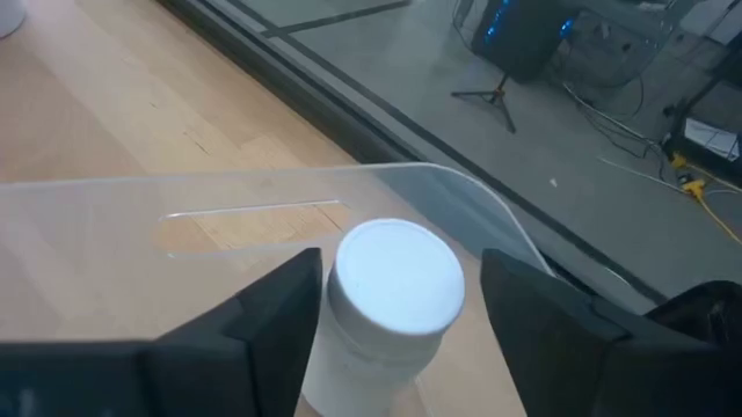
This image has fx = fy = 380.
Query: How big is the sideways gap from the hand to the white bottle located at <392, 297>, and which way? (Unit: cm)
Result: Measured sideways from the fingers, the position of the white bottle located at <392, 297> is 0.5 cm left.
